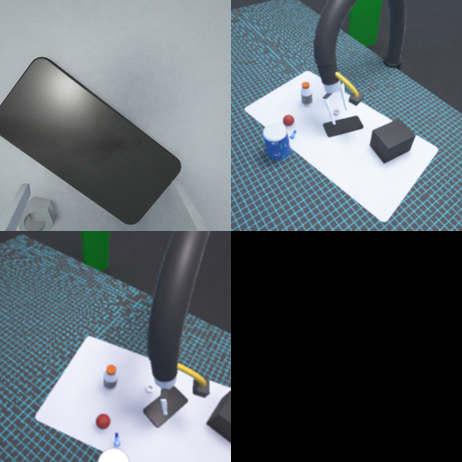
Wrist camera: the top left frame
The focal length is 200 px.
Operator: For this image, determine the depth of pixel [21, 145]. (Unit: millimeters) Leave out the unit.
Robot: 148
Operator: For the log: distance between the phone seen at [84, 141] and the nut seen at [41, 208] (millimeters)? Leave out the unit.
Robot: 61
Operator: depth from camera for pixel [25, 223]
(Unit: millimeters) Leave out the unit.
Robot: 153
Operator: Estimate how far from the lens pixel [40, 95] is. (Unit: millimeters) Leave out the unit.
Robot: 145
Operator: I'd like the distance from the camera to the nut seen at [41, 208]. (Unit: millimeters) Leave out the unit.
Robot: 150
